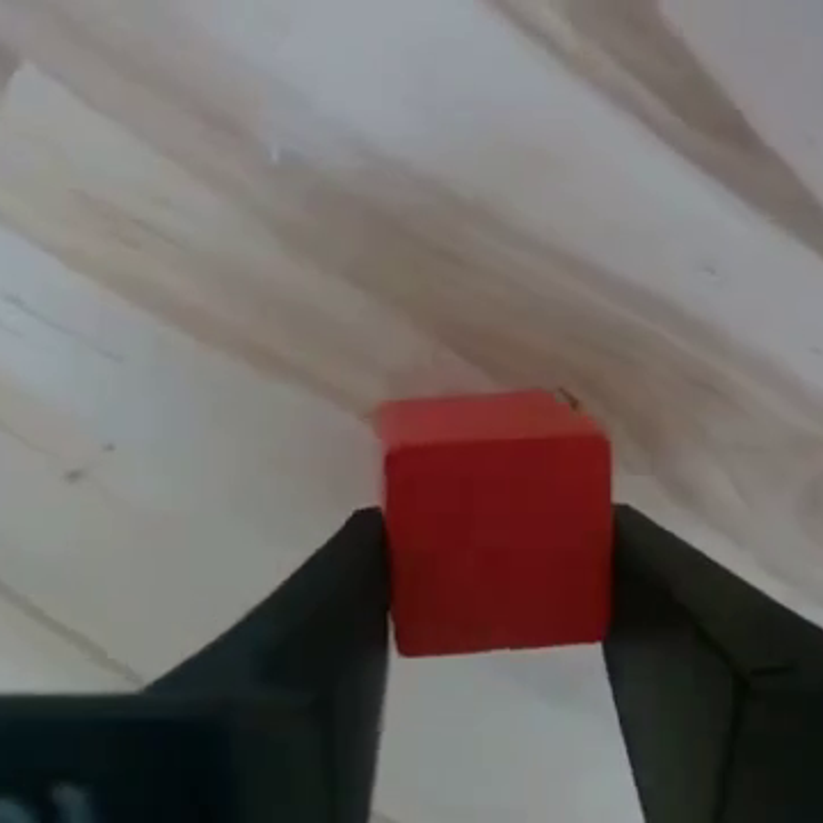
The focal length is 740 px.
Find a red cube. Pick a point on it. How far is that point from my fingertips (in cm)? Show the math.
Where the fingertips would meet: at (483, 543), depth ≈ 10.9 cm
Red cube: at (499, 501), depth ≈ 9.0 cm
Forward = object depth − fingertip depth = 9.0 − 10.9 = -1.9 cm
Right of the fingertips ≈ 0.0 cm
Down from the fingertips ≈ -0.8 cm
Total distance = √(forward² + right² + down²) = √((-1.9)² + 0.0² + (-0.8)²) = 2.1 cm
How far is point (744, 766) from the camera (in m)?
0.062
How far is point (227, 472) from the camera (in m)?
0.121
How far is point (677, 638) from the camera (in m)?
0.073
